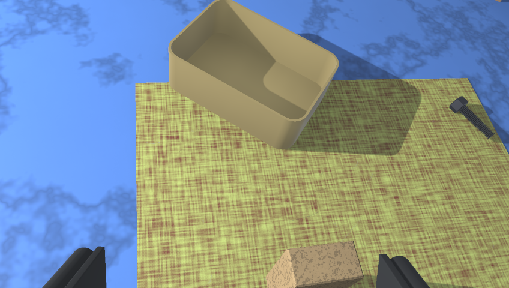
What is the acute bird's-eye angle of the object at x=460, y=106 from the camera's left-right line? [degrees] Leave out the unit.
55

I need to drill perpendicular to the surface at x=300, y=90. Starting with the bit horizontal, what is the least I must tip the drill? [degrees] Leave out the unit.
90

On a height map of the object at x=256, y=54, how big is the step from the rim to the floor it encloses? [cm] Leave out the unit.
4

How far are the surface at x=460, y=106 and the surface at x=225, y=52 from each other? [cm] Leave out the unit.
20

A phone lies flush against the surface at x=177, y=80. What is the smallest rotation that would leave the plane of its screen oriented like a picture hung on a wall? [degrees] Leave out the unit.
0

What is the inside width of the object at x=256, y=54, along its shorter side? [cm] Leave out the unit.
8

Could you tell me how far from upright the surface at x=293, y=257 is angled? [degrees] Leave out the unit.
89

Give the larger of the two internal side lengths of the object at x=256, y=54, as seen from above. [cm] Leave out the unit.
11

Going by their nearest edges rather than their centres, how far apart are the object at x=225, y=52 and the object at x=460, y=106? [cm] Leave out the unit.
11

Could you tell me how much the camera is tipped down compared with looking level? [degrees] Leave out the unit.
57

